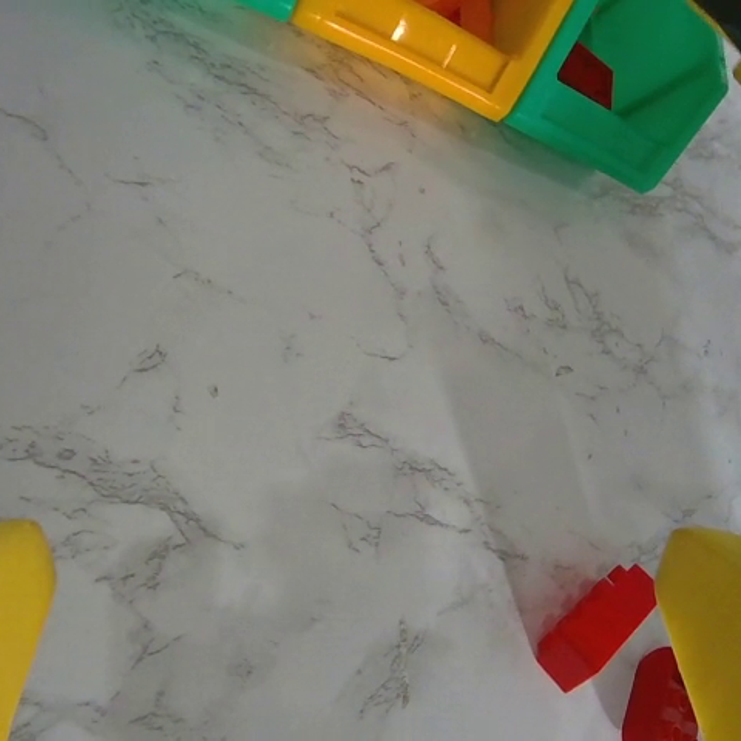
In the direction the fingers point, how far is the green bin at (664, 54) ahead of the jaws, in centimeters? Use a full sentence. The fingertips would draw level with the green bin at (664, 54) after a forward move of 34.5 centimetres.
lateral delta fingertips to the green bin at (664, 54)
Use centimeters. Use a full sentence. The off-center distance of the green bin at (664, 54) from the gripper centerline is 18.5 centimetres right.
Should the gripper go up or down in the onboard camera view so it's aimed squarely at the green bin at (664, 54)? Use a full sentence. In this camera frame, the fingers aim at the green bin at (664, 54) once they move up.
